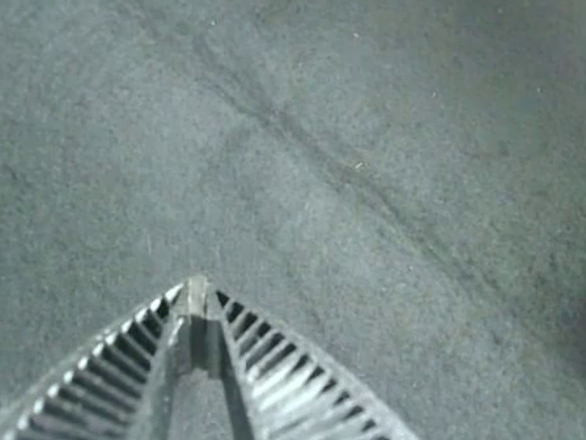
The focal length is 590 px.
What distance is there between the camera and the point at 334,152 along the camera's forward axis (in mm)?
201

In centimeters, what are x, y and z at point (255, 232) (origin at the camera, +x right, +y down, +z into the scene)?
(-1.1, 0.4, 18.0)

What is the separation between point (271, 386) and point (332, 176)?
0.358 ft

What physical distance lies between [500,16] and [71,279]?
206 millimetres

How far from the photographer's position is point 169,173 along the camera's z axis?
0.577 ft

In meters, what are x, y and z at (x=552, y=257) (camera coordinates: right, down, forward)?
(0.092, 0.013, 0.220)

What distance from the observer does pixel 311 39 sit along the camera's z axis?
0.214m

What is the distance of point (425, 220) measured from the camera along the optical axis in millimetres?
206

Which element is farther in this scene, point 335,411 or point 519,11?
point 519,11

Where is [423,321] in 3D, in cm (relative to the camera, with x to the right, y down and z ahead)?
(4.1, 3.2, 19.1)

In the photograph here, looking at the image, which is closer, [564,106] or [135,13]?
[135,13]

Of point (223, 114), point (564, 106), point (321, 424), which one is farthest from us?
point (564, 106)

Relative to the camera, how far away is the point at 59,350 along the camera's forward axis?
5.82 inches

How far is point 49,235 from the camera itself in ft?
0.514

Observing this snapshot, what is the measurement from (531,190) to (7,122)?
0.595ft

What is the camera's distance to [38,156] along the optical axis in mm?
163

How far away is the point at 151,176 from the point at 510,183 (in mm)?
131

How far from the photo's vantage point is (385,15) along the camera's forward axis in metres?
0.233

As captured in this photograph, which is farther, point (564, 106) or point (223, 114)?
point (564, 106)

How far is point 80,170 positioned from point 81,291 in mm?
35

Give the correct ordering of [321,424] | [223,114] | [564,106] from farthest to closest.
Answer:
[564,106] > [223,114] > [321,424]

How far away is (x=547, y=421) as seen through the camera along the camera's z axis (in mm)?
196

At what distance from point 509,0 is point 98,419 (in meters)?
0.249
